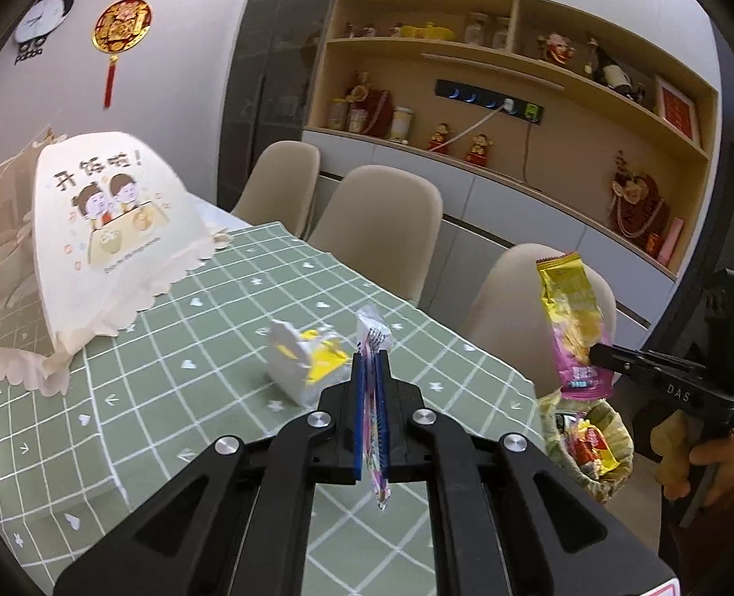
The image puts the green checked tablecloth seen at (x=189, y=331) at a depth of 11.7 inches.
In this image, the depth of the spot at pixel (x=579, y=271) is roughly 8.3 inches.
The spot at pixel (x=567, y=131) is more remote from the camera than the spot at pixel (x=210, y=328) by 20.1 inches.
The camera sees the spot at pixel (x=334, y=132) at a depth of 44.5 inches.
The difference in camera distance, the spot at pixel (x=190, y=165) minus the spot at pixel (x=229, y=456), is 57.6 inches.
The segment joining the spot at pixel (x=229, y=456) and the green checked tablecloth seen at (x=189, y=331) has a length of 11.6 inches.
